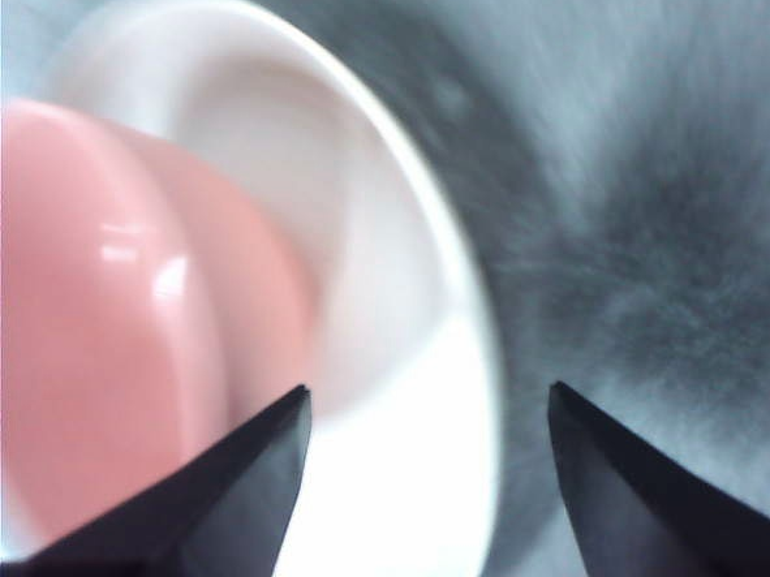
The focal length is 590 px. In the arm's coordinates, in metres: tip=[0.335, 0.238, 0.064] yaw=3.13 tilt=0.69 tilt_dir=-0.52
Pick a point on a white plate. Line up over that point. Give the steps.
White plate: pixel (192, 65)
Spot straight below the gripper: (504, 374)
Offset right in the picture: about -0.116 m
Offset up in the picture: about 0.092 m
Picture right, in the arm's axes = (cos(yaw), sin(yaw)) = (cos(3.13), sin(3.13)) = (-1.000, 0.012)
Picture up, in the arm's axes = (-sin(yaw), cos(yaw)) = (-0.012, -1.000)
Move = offset right * picture right + offset up * picture up = -0.116 * (-1.000, 0.012) + 0.092 * (-0.012, -1.000) = (0.115, -0.093) m
New position = tip + move = (0.335, 0.238) + (0.115, -0.093) = (0.450, 0.145) m
Distance to move = sqrt(0.115^2 + (-0.093)^2) = 0.148 m
Already lined up (within 0.02 m)? 0.148 >= 0.02, so no
